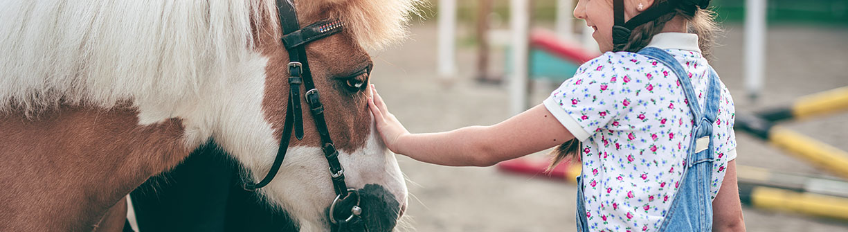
[request] Is the short sleeve at <588, 97>'s width under 0.07 m?
[reply] no
